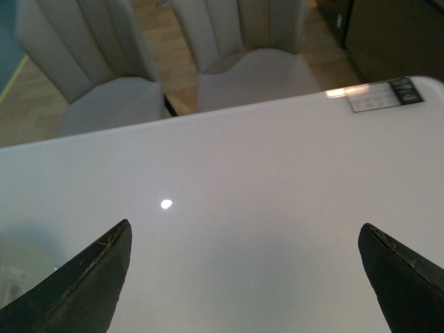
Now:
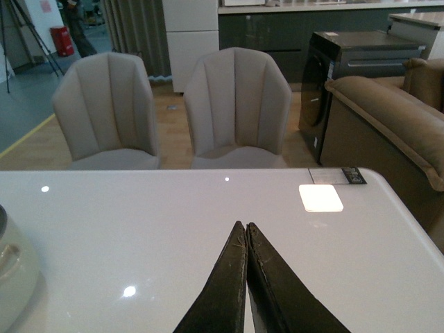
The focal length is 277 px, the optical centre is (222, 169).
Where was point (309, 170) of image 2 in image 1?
[346, 92]
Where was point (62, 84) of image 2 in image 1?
[19, 14]
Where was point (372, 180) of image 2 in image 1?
[432, 93]
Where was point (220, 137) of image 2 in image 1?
[226, 45]
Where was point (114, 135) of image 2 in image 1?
[103, 65]
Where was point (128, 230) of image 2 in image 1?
[143, 211]
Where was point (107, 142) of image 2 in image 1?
[99, 75]
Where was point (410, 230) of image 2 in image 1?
out of view
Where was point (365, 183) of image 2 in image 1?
[422, 101]
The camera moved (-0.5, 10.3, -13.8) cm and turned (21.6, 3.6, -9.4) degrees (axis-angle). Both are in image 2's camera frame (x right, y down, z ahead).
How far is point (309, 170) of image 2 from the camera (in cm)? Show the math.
Same point in image 1: (346, 92)
Lens distortion: small
With the camera's turn undone = (346, 92) rotated by (-21.6, -3.6, 9.4) degrees = (325, 217)
Shift in y = 217 - 170 = 47 px
Pixels from centre = 217 - 169 = 48 px
Depth = (focal length · move down - pixels from centre · move ahead) / shift = (277 · 10.3 - 48 · (-13.8)) / 47 = (2853.1 - (-662.4)) / 47 = 3515.5 / 47 = 74.8 cm
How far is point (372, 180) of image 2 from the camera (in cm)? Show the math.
Same point in image 1: (432, 93)
Lens distortion: small
With the camera's turn undone = (432, 93) rotated by (-21.6, -3.6, 9.4) degrees = (405, 232)
Shift in y = 232 - 180 = 52 px
Pixels from centre = 232 - 169 = 63 px
Depth = (focal length · move down - pixels from centre · move ahead) / shift = (277 · 10.3 - 63 · (-13.8)) / 52 = (2853.1 - (-869.4)) / 52 = 3722.5 / 52 = 71.6 cm
